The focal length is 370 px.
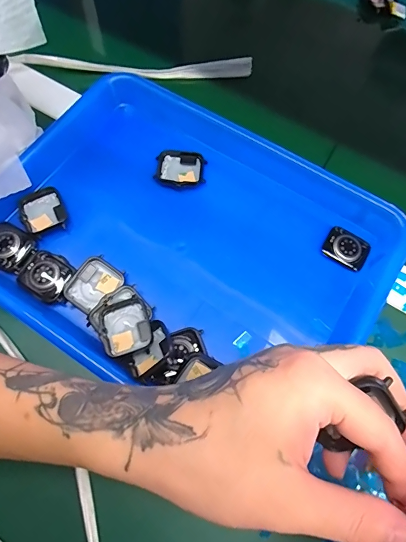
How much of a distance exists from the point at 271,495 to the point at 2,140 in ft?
1.089

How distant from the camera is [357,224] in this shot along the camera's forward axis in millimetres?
326

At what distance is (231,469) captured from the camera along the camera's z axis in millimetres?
146

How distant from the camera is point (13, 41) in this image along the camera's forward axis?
23.2 cm

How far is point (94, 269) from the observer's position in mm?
312

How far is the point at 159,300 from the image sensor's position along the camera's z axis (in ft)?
1.028

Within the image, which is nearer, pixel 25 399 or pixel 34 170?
pixel 25 399

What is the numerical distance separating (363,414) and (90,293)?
22.9 centimetres

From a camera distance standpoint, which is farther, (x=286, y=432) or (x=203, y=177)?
(x=203, y=177)

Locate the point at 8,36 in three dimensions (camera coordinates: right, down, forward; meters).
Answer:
(-0.124, -0.149, 0.234)

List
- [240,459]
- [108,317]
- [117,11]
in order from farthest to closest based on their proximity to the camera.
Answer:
[117,11] > [108,317] > [240,459]

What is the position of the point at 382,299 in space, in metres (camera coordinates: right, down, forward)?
(0.141, 0.023, 0.289)

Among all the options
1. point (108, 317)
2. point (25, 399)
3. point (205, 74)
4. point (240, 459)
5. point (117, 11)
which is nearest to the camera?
point (240, 459)

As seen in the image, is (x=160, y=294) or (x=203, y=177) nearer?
(x=160, y=294)

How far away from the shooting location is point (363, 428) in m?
0.155

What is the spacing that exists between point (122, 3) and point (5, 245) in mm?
677

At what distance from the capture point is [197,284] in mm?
319

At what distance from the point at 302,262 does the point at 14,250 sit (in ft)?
0.823

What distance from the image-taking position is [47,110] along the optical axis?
1.343 ft

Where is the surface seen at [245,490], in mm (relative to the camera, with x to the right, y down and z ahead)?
(17, 85, 145)

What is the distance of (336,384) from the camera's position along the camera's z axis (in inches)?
6.08

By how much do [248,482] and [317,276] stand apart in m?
0.210

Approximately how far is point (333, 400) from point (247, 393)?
0.035m
